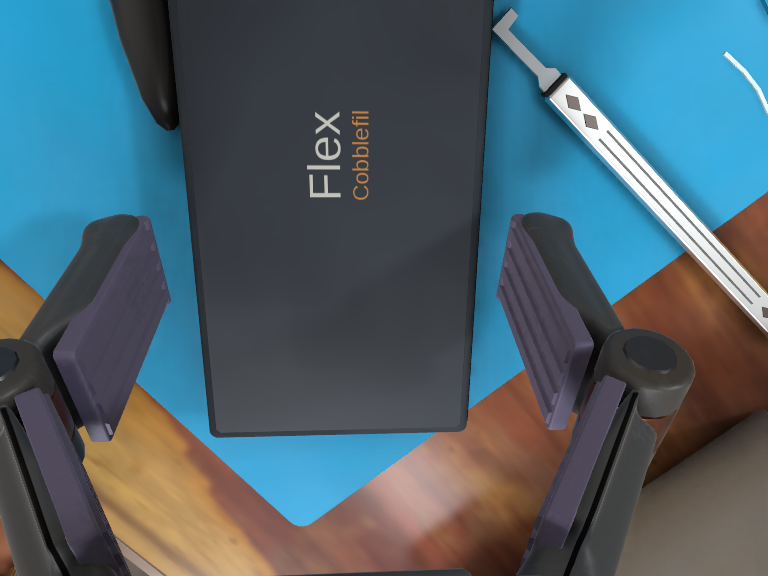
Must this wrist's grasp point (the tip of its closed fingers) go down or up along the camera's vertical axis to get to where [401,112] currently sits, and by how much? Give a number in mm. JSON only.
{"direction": "up", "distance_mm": 36}

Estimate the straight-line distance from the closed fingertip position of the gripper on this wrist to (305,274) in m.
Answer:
0.011

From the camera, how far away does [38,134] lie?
149 mm

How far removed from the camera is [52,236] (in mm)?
157

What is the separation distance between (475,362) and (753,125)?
0.101 m

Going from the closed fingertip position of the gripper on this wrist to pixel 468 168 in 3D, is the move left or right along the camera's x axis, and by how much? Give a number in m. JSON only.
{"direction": "right", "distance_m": 0.031}

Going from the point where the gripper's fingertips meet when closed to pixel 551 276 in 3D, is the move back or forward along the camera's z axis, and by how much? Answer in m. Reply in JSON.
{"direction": "back", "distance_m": 0.020}

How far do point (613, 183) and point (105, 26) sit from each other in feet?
0.451

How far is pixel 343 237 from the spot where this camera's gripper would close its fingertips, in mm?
10

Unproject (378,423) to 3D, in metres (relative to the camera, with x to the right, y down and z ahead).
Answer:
(-0.001, 0.037, 0.158)

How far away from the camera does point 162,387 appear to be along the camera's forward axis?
17.3 cm

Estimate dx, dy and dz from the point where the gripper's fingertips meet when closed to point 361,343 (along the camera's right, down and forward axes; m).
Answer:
(0.006, 0.018, 0.015)

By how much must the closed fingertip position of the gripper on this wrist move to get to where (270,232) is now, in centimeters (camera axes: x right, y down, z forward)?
(-1.6, -0.9, 0.4)

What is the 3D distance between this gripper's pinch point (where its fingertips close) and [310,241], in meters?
0.011

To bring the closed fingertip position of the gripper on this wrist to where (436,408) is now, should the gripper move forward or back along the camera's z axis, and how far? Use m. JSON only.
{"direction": "forward", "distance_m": 0.022}

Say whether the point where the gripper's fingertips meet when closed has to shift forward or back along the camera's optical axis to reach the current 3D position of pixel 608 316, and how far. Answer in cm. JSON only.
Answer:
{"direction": "back", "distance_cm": 2.8}

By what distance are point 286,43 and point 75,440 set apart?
0.090 m

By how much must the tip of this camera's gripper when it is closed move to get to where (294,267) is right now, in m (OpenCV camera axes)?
(-0.011, -0.001, 0.007)

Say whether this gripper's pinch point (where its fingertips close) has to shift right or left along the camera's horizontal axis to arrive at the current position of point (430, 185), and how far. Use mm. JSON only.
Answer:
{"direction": "right", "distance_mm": 22}

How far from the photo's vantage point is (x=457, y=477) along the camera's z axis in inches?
7.56
